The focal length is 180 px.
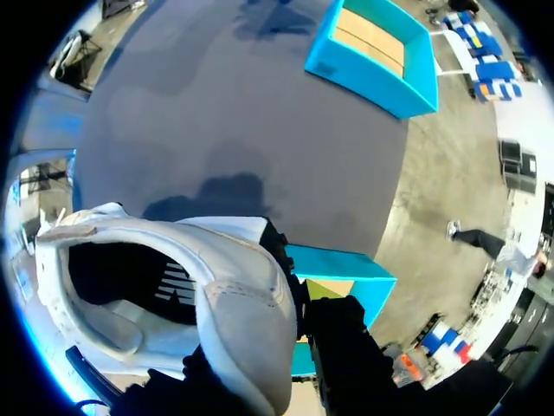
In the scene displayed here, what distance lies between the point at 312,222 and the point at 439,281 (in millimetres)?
2981

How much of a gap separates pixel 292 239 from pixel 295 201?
89 mm

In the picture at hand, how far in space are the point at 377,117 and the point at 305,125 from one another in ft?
0.68

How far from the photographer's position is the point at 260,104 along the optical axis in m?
0.33

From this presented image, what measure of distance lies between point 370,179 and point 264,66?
37.6cm

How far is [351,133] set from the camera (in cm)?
38.7

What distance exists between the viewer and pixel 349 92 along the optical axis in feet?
1.18

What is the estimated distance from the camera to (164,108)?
0.940ft

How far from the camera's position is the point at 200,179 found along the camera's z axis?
1.134 ft

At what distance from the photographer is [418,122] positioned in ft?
4.17

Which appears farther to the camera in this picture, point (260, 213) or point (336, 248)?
point (336, 248)

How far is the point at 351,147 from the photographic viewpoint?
0.40 m

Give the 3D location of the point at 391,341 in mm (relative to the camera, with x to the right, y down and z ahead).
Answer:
(1715, 2150, 2120)

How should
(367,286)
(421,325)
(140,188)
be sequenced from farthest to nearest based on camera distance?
1. (421,325)
2. (367,286)
3. (140,188)

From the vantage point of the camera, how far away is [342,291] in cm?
48.1

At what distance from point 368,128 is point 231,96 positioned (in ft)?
1.09

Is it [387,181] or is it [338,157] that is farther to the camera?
[387,181]

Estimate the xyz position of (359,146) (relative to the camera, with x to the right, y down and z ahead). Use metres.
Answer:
(0.171, -0.160, 0.399)

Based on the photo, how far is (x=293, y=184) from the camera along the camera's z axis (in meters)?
0.39

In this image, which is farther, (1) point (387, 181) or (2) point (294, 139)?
(1) point (387, 181)

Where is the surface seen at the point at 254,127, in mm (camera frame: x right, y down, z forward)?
(-72, -176, 344)

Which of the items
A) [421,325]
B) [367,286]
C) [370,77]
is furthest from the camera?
[421,325]

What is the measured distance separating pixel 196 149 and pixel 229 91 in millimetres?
145
